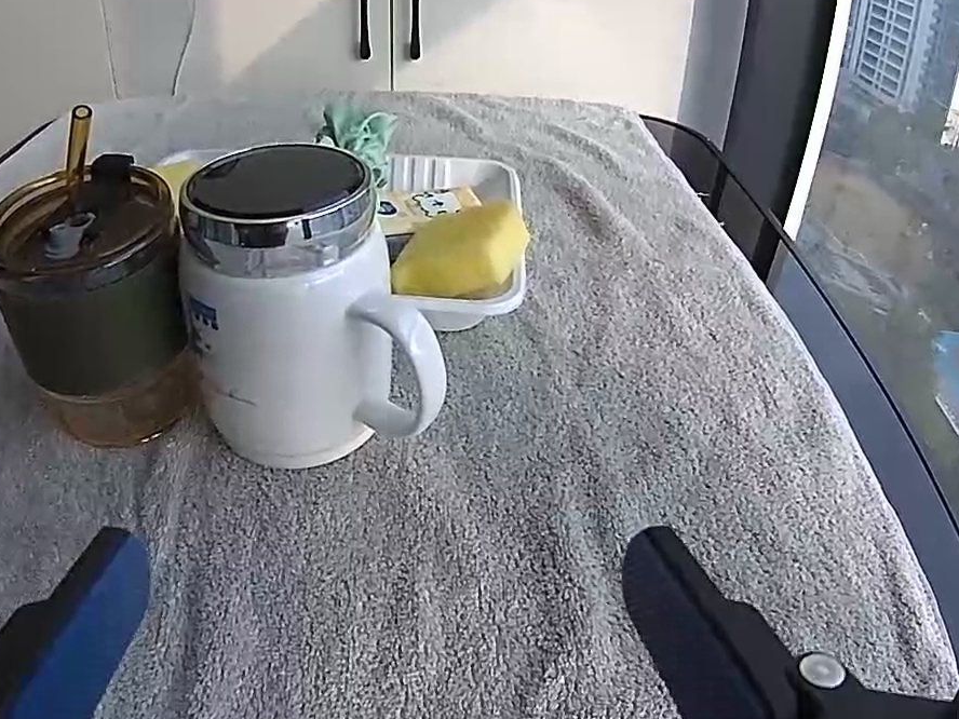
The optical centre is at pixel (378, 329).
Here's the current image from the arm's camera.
Assuming the axes x right, y down, z forward, what is the location of the yellow sponge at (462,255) in centimeters relative to the camera? (4.2, -5.2, 34.7)
in camera coordinates (x right, y down, z forward), what is the position of the white mug? use centimeters. (-3.2, -1.3, 23.7)
